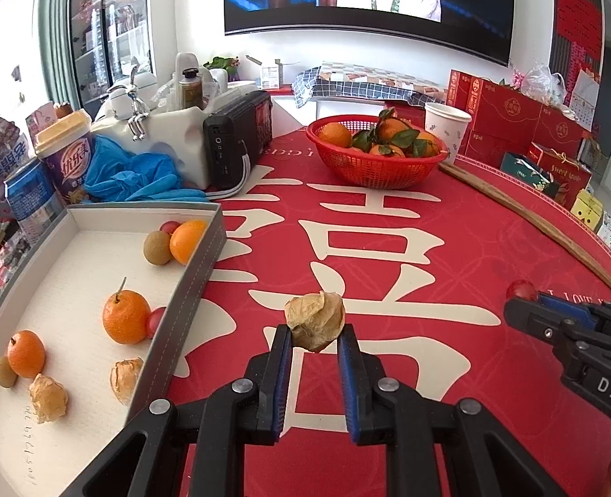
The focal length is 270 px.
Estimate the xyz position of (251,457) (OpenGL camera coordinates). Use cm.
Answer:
(-2.9, -10.6, -10.9)

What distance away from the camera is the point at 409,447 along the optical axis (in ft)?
0.169

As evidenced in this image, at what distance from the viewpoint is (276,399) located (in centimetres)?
7.5

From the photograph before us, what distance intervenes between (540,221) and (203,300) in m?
0.390

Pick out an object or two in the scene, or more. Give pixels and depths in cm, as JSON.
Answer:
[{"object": "black radio", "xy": [239, 137], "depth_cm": 26.4}, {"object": "paper cup", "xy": [444, 126], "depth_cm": 32.3}, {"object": "grey-walled white tray", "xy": [186, 299], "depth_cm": 16.0}, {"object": "tan husked groundcherry", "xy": [316, 324], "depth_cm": 11.3}]

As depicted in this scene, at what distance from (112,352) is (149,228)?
127 mm

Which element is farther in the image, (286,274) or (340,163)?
(340,163)

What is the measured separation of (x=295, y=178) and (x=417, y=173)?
14.0 cm

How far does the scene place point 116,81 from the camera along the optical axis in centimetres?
145.2

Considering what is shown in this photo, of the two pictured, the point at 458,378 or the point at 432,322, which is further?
the point at 432,322

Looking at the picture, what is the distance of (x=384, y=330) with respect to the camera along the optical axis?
0.166 m

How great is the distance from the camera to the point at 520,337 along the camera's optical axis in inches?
6.00

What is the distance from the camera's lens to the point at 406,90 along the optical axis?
4.150 feet

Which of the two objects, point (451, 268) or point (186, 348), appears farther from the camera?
point (451, 268)

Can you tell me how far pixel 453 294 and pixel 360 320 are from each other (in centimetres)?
8.0

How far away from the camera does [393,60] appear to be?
56.17 inches

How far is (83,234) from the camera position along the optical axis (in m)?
0.239

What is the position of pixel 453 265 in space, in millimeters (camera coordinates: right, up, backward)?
(127, -13, -210)
